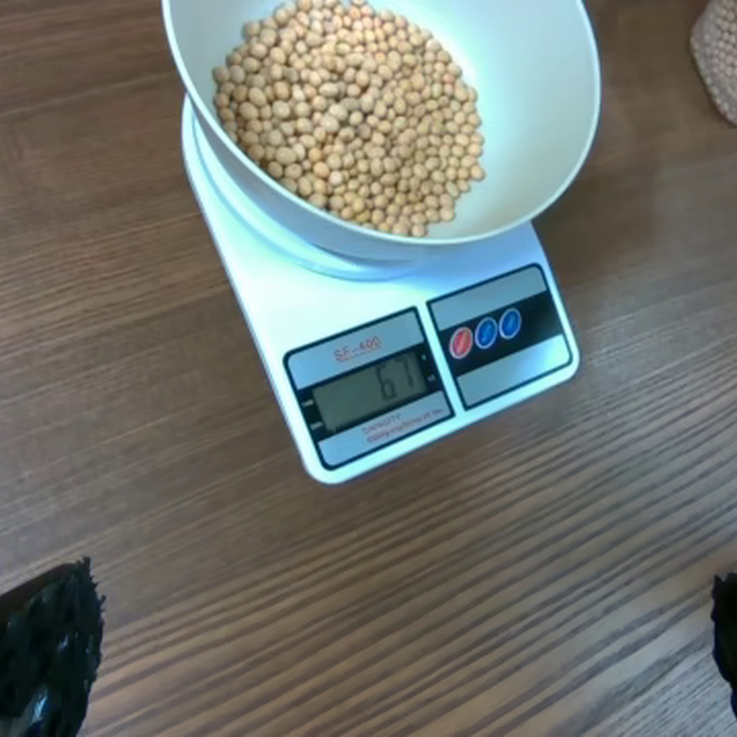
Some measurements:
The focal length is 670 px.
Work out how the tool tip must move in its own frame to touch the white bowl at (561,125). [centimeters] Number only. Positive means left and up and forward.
-6, 4, 22
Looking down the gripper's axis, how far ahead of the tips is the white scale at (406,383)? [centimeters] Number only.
20
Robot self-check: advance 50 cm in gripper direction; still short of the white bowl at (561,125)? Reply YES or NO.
NO
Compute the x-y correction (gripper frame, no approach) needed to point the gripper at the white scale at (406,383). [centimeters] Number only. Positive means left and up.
1, -7
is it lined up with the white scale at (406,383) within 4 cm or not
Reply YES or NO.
NO
